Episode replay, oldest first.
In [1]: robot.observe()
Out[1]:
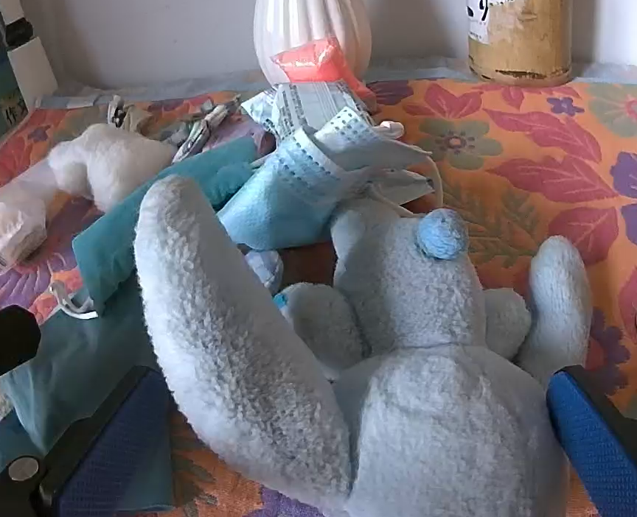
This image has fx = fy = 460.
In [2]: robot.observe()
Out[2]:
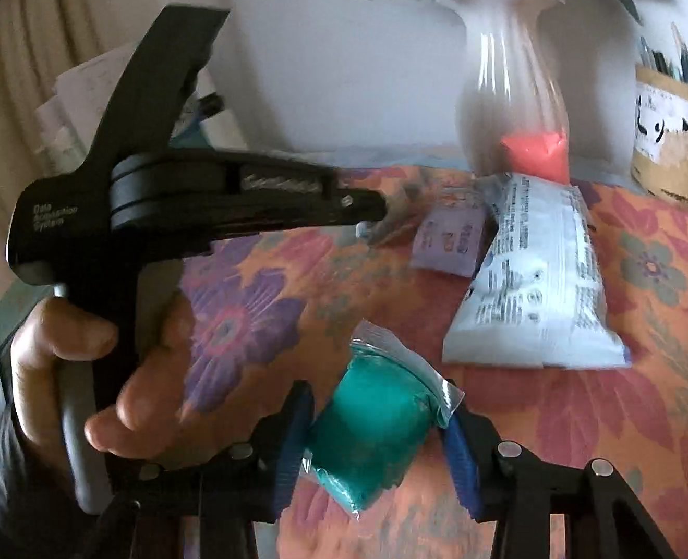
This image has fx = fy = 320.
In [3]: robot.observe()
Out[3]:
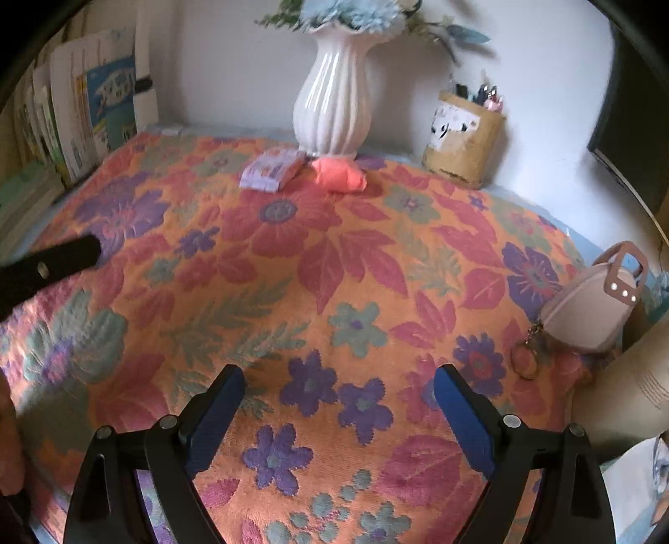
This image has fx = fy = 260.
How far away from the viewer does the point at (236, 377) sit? 4.0 inches
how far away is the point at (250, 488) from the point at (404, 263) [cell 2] 6.6 inches
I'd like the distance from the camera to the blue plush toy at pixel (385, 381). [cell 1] 4.0 inches
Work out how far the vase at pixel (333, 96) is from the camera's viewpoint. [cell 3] 8.2 inches
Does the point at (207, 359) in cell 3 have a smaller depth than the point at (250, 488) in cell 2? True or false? false
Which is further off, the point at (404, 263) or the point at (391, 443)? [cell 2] the point at (404, 263)
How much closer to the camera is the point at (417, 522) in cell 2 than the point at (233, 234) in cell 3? 3.3 inches
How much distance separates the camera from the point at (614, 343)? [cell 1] 6.0 inches
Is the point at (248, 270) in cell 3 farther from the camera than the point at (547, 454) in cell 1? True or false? true
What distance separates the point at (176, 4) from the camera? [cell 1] 16.6 inches
